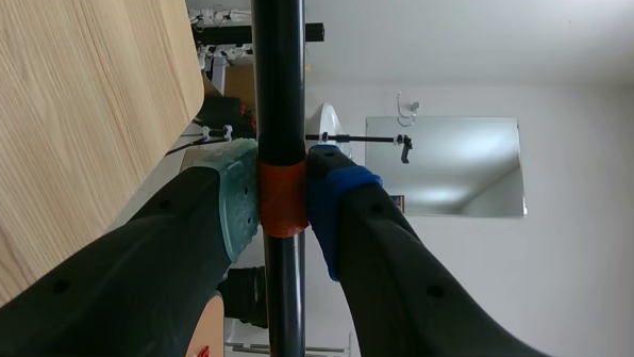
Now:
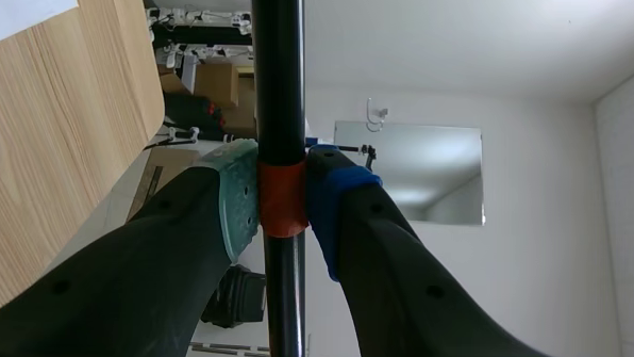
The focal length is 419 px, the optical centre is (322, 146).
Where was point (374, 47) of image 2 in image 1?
[403, 39]
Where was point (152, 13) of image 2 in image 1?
hidden
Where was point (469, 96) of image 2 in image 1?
[503, 86]
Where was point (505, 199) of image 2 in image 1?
[546, 190]
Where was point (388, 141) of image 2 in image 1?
[421, 135]
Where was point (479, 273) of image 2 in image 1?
[522, 268]
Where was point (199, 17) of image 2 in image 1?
[228, 16]
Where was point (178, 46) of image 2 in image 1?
[207, 48]
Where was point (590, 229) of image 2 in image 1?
out of view
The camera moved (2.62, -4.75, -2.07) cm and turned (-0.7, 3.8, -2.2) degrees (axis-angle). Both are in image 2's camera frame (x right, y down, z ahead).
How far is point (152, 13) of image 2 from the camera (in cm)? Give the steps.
Match in image 1: hidden, so can't triangulate
Depth ≈ 183.6 cm
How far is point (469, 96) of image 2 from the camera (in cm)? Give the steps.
Match in image 1: (503, 86)
Lens distortion: small
Corrected for the turn = (503, 86) rotated by (0.7, -3.8, 2.2) degrees = (473, 89)
Disparity in y = 89 − 96 = -7 px, too small to triangulate
Depth ≈ 276.8 cm
